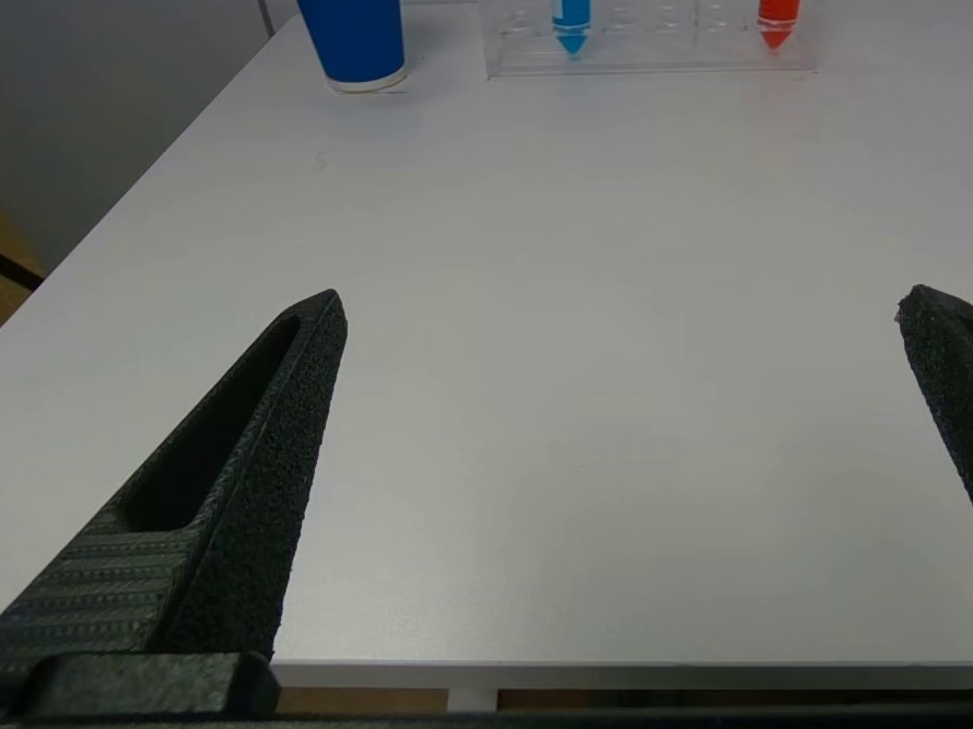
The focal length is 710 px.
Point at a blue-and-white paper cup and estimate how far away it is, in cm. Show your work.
Position in the image: (361, 49)
Endpoints: (304, 18), (400, 11)
Size in pixels = √((400 - 304)² + (18 - 11)²) = 96 px
Actual size ≈ 6.3 cm
Depth = focal length · actual size / size in pixels = 710 · 6.3 / 96 = 46.6 cm
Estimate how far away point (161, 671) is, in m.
0.059
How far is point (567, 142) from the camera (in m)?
0.434
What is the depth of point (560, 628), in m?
0.213
